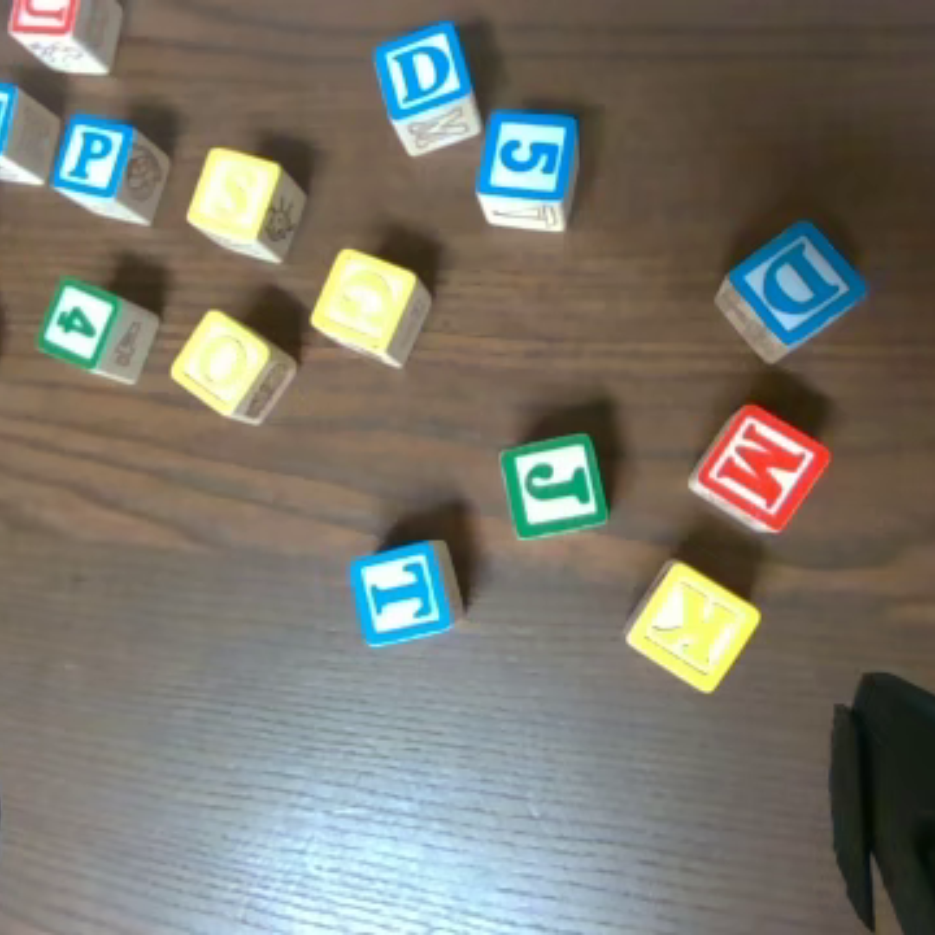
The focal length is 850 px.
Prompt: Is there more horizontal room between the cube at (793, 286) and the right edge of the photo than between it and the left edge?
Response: no

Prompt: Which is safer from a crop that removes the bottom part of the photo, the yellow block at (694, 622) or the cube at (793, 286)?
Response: the cube

